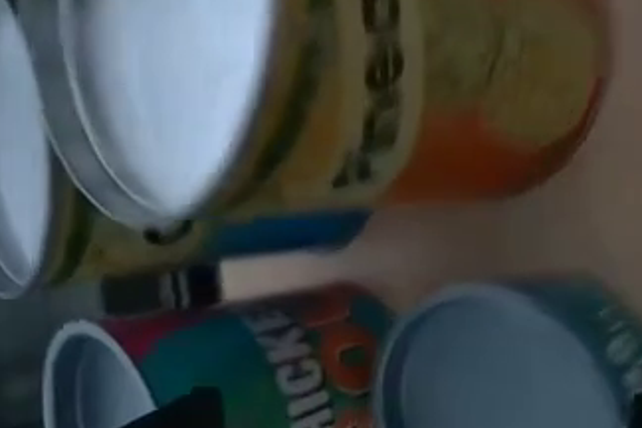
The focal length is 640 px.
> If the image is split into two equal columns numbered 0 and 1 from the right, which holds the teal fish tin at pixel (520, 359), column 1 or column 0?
column 0
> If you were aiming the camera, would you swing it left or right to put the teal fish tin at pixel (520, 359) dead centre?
right
